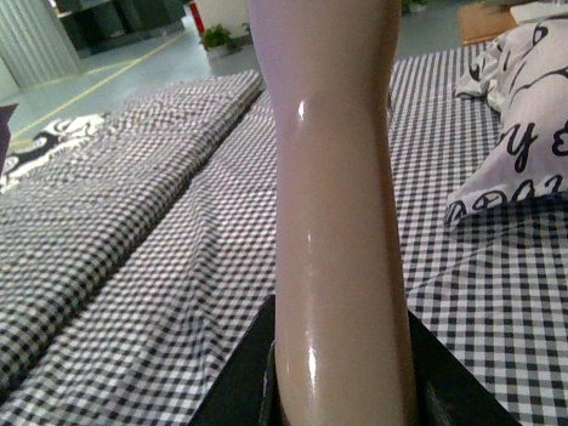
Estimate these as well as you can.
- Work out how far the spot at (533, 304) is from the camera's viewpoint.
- roughly 567mm
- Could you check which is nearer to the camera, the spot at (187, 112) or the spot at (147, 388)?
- the spot at (147, 388)
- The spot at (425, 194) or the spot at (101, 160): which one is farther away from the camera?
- the spot at (101, 160)
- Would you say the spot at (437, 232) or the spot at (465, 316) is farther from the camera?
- the spot at (437, 232)
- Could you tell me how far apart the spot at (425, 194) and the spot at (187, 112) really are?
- roughly 813mm
